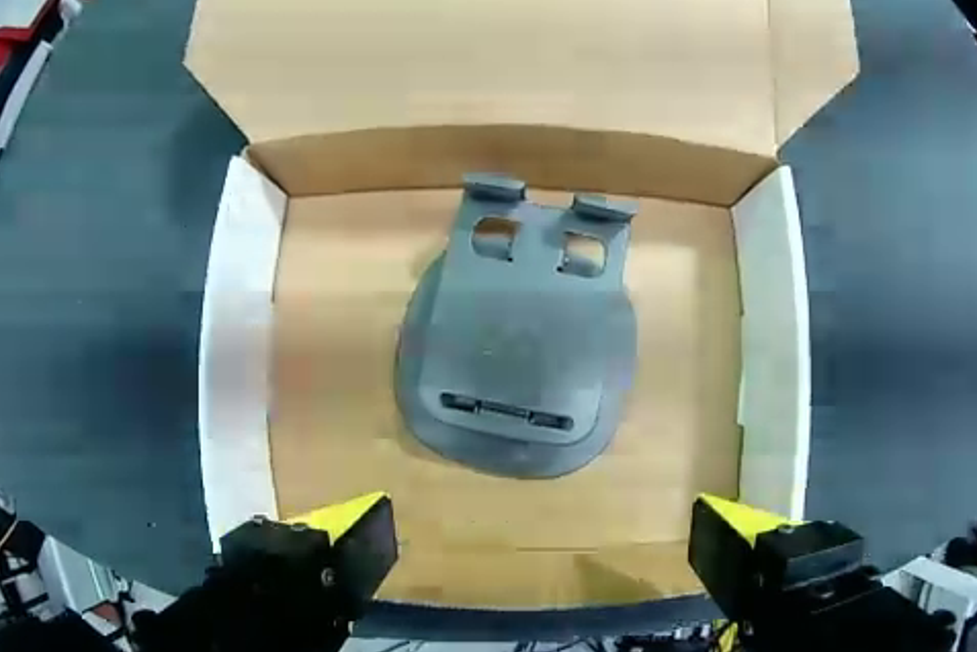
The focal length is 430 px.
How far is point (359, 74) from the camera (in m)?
0.108
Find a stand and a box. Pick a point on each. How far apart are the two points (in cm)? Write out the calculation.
Stand: at (515, 357), depth ≈ 13.3 cm
Box: at (236, 357), depth ≈ 13.2 cm
Difference in the image plane ≈ 10.6 cm
Depth difference = 13.3 - 13.2 = 0.1 cm
Distance = √(difference in the image plane² + depth difference²) = √(10.6² + 0.1²) = 10.6 cm
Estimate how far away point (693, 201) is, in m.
0.158
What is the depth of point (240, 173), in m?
0.120
